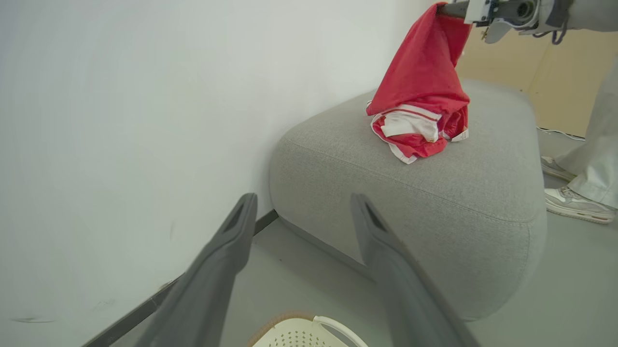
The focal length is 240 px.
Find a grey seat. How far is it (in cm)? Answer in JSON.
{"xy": [460, 200], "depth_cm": 37.9}
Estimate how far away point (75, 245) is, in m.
0.368
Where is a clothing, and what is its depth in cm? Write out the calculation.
Pixel: (417, 109)
Endpoints: (389, 66), (467, 108)
Size in pixels = √((467 − 389)² + (108 − 66)²) = 89 px
Actual size ≈ 17.1 cm
Depth = focal length × actual size / size in pixels = 240 × 17.1 / 89 = 46.1 cm
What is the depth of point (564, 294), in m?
0.571
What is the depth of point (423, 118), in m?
0.436
